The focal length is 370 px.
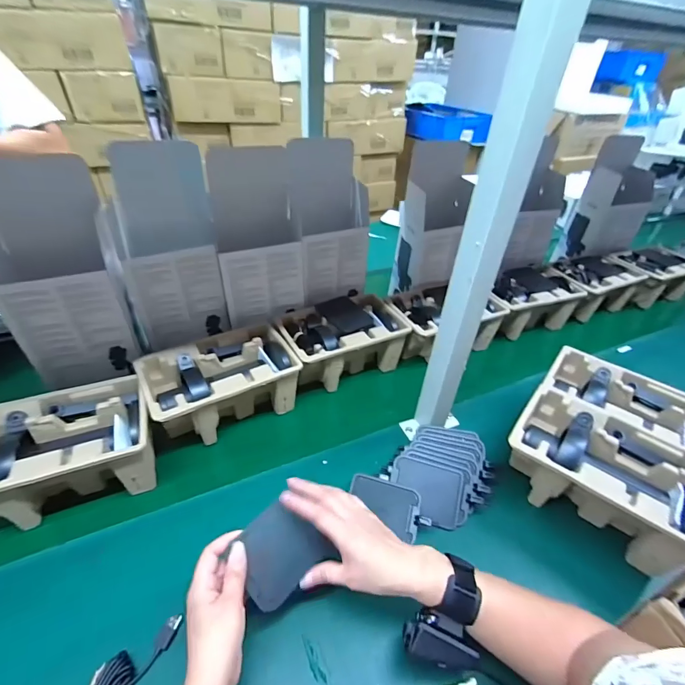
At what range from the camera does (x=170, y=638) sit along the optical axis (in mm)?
389

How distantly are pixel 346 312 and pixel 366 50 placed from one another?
1.71m

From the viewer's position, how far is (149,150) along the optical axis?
65.6 centimetres

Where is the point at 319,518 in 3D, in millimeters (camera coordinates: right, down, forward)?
(-25, 185, 389)

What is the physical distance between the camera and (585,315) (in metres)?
0.91

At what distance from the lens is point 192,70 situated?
1539 millimetres

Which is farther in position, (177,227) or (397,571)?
(177,227)

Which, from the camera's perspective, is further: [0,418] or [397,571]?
[0,418]

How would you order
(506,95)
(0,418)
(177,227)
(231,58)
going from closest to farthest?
1. (506,95)
2. (0,418)
3. (177,227)
4. (231,58)

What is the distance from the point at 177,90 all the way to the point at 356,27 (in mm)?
836

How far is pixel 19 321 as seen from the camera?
543 mm

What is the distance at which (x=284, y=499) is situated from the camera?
0.41 m

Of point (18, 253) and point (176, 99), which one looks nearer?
point (18, 253)

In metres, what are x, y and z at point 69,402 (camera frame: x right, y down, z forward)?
(-0.395, 0.087, 0.536)

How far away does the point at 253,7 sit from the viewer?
1.46 m

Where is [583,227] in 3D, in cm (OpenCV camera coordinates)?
(67.0, -31.8, 103.1)

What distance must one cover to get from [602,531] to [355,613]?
35.4cm

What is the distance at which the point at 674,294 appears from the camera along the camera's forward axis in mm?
1046

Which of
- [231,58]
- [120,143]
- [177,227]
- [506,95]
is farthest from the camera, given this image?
[231,58]

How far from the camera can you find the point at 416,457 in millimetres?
549

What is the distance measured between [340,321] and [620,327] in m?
0.84

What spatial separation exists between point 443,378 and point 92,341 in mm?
560

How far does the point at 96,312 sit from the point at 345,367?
42.6 centimetres
